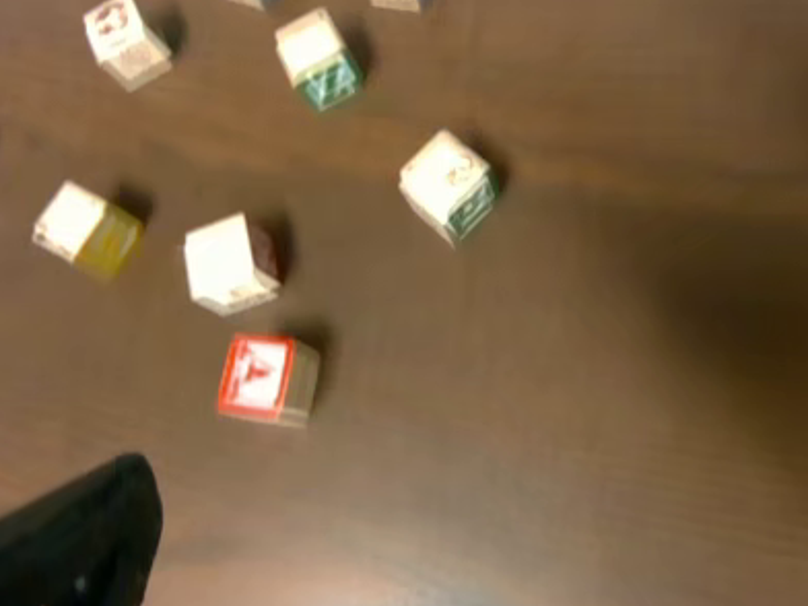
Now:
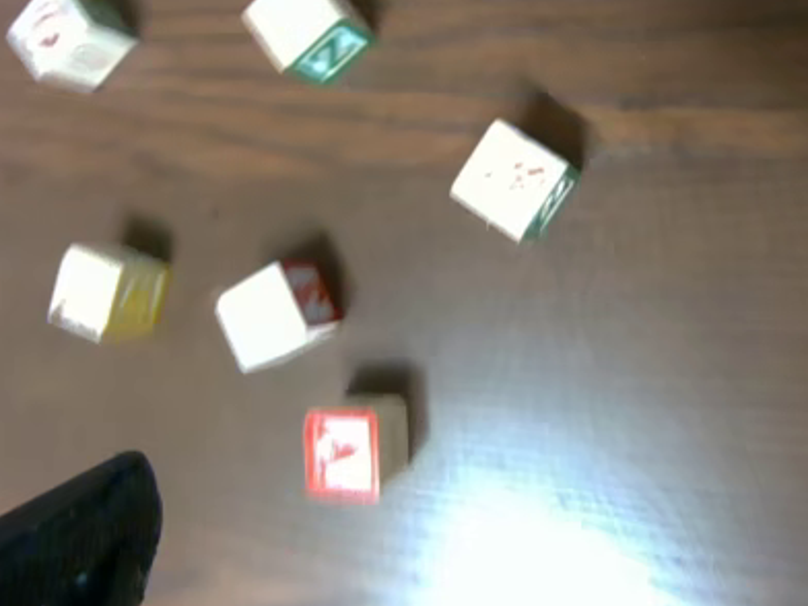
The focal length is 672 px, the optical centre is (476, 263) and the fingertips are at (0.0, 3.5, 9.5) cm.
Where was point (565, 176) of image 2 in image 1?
[487, 182]
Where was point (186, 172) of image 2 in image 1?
[184, 154]
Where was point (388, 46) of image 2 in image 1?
[373, 86]
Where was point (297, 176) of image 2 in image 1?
[276, 170]
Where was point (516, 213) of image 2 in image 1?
[443, 201]
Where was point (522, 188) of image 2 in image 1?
[454, 184]
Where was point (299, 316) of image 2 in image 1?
[251, 259]
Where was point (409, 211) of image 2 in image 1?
[360, 206]
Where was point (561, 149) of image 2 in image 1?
[487, 158]
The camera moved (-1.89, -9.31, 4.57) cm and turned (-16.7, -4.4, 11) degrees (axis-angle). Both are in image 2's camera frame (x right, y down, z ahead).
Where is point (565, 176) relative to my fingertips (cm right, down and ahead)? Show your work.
Match in image 1: (487, 182)
Lens distortion: small
Without the rotation = (487, 182) rotated by (16.7, 4.4, -11) degrees = (505, -36)
Parallax in y = -36 - 176 = -212 px
Pixels from centre = -36 - 263 = -299 px
Depth = (focal length · move down - pixels from centre · move ahead) / parallax = (672 · (-9.31) - (-299) · 4.57) / (-212) = (-6256.32 - (-1366.43)) / (-212) = -4889.89 / (-212) = 23.1 cm
Right of the camera = (x - centre x) · depth / focal length = (565 - 476) · 23.1 / 672 = 3.1 cm
Down from the camera = (y - centre y) · depth / focal length = (176 - 263) · 23.1 / 672 = -3.0 cm
Offset = (right, down, depth) - fingertips = (3.1, -3.0, 23.1) - (0.0, 3.5, 9.5) = (3.1, -6.5, 13.6) cm
Would the fingertips close on that exact spot? no
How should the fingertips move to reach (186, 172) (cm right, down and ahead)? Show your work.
Match in image 1: (184, 154)
Lens distortion: small
Without the rotation = (184, 154) rotated by (16.7, 4.4, -11) degrees = (187, 4)
Parallax in y = 4 - 172 = -168 px
Pixels from centre = 4 - 263 = -259 px
Depth = (focal length · move down - pixels from centre · move ahead) / parallax = (672 · (-9.31) - (-259) · 4.57) / (-168) = (-6256.32 - (-1183.63)) / (-168) = -5072.69 / (-168) = 30.2 cm
Right of the camera = (x - centre x) · depth / focal length = (186 - 476) · 30.2 / 672 = -13.0 cm
Down from the camera = (y - centre y) · depth / focal length = (172 - 263) · 30.2 / 672 = -4.1 cm
Offset = (right, down, depth) - fingertips = (-13.0, -4.1, 30.2) - (0.0, 3.5, 9.5) = (-13.0, -7.6, 20.7) cm
Would the fingertips close on that exact spot? no
